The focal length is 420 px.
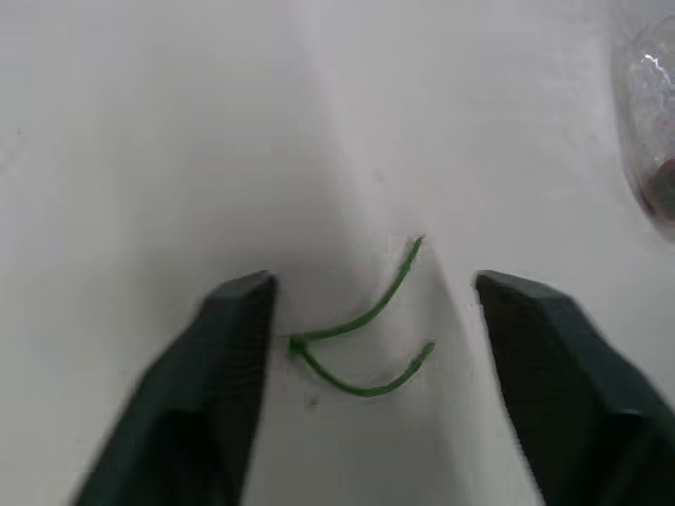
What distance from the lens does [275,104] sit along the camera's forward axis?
11.5 cm

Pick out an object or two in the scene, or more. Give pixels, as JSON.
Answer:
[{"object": "clear bowl", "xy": [654, 125]}]

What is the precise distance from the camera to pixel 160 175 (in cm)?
9.6

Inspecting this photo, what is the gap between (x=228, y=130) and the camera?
10.7 cm

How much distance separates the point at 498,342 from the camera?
0.096 metres

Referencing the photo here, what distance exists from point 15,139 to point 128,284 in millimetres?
40

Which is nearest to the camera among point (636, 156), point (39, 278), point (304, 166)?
point (39, 278)

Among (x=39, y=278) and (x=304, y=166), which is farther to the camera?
(x=304, y=166)

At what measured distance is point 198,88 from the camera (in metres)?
0.106

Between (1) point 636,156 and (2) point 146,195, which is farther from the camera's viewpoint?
(1) point 636,156

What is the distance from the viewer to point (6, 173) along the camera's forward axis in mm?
88

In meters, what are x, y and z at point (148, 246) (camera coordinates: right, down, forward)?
(-0.043, -0.002, 0.094)

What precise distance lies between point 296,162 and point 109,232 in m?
0.050

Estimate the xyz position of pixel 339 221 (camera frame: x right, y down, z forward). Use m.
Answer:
(0.000, -0.009, 0.114)

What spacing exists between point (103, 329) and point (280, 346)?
38mm

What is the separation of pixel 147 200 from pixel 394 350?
7.2cm

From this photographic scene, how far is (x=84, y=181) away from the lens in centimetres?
9.3

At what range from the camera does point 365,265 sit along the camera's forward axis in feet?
0.374
